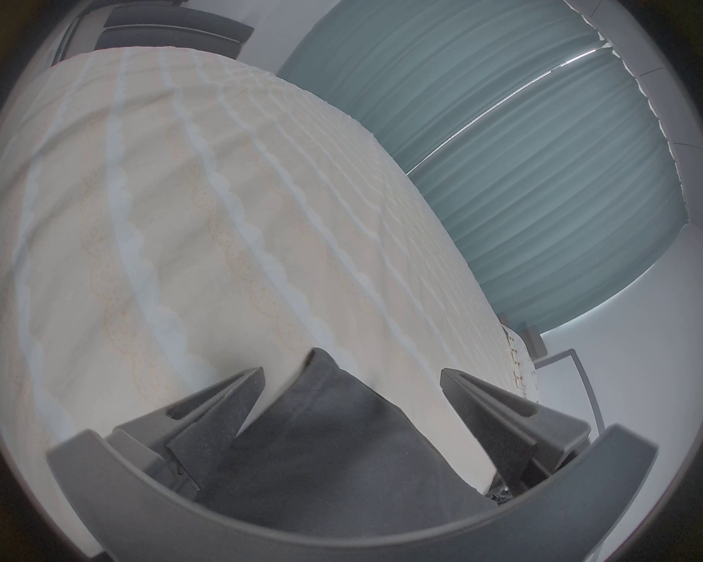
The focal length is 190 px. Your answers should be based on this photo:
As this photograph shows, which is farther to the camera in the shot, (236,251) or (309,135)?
(309,135)

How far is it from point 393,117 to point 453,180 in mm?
599

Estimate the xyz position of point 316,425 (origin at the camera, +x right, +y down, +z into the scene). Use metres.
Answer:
(-0.019, 0.081, 0.091)

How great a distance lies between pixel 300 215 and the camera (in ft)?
0.561

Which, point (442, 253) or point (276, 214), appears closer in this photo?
point (276, 214)

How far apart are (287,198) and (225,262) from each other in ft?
0.312

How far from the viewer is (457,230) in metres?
1.212

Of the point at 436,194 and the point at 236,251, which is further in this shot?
the point at 436,194

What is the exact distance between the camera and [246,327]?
9.8 cm

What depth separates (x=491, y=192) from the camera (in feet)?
3.272

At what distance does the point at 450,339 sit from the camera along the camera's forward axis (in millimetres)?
289

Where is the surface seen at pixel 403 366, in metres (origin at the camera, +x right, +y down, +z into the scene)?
(0.052, 0.083, 0.173)

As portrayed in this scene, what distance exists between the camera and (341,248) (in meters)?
0.192

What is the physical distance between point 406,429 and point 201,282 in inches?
7.07

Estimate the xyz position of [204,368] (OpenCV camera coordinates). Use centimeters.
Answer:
(-7.0, 4.2, 7.3)

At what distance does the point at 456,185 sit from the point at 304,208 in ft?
4.272

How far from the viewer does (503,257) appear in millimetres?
1136

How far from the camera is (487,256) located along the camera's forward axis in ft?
3.900

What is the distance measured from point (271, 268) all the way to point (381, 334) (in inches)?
4.42

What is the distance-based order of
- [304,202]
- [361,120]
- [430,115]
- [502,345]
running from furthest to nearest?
[361,120], [430,115], [502,345], [304,202]

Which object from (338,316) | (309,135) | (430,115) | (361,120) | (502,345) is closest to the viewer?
(338,316)

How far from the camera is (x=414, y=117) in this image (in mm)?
979

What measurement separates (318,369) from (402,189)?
640mm
